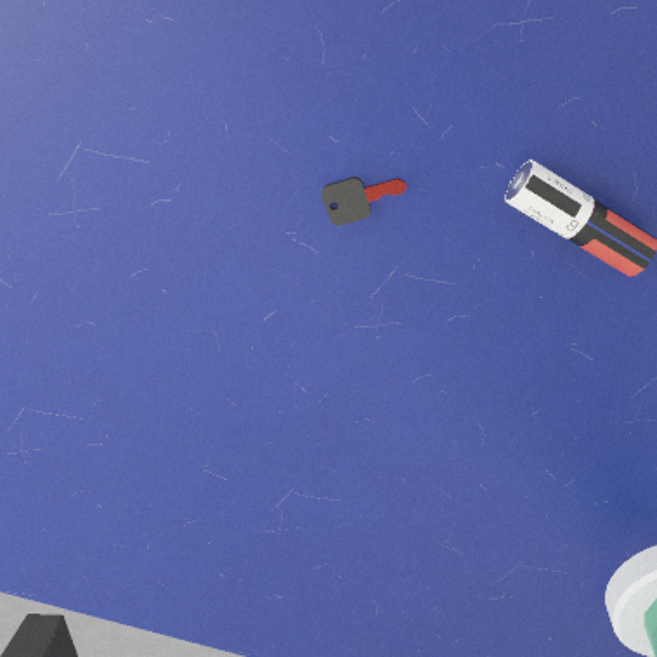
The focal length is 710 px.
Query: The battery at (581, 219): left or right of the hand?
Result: right
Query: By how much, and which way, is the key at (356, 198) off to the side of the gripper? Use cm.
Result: left by 1.3 cm
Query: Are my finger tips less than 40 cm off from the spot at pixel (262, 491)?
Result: yes
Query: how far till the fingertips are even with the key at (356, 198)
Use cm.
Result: 23.9 cm
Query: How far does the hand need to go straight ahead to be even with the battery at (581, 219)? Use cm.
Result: 22.2 cm
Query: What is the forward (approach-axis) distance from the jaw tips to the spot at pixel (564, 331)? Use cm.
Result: 24.0 cm
